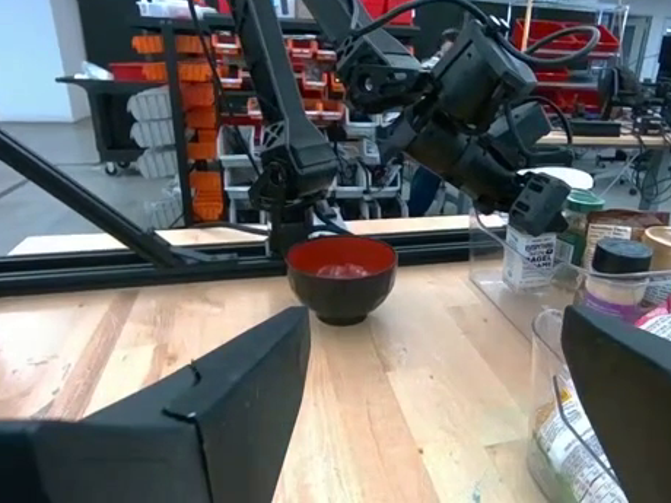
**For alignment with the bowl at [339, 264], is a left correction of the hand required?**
Yes

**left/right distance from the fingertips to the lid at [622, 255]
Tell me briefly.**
Maybe 17.7 centimetres right.

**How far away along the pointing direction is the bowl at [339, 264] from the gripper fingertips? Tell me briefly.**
39.0 centimetres or so.

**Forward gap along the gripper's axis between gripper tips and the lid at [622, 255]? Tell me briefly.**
25.7 centimetres.

